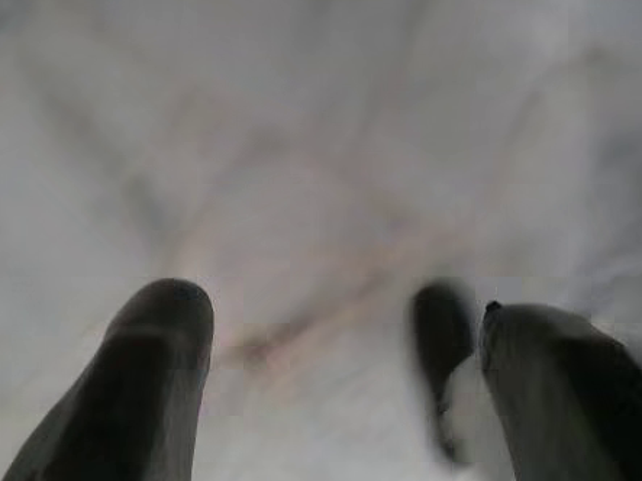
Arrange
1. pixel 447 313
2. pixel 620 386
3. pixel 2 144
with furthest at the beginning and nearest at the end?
pixel 2 144 → pixel 447 313 → pixel 620 386

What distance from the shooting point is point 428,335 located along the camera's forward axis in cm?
61.5

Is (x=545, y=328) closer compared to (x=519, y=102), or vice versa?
(x=545, y=328)

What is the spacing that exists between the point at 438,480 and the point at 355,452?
3.58 inches

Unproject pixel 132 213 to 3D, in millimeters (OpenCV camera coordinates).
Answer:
(-218, -31, 672)

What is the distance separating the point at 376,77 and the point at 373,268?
0.204m

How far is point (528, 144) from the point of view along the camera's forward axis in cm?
62.2

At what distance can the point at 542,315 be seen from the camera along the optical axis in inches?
3.57

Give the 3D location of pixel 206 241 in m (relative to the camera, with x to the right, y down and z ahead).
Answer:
(-0.127, 0.001, 0.648)

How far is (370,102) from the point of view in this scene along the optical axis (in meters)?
0.638

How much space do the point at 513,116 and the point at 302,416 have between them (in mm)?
386

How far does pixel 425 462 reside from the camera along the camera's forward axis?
2.059 ft

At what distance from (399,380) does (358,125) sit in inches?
10.79

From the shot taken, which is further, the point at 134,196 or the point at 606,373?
the point at 134,196

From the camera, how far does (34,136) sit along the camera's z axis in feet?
2.510

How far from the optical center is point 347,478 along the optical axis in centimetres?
63.3

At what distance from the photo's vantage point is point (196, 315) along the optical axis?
0.302 ft
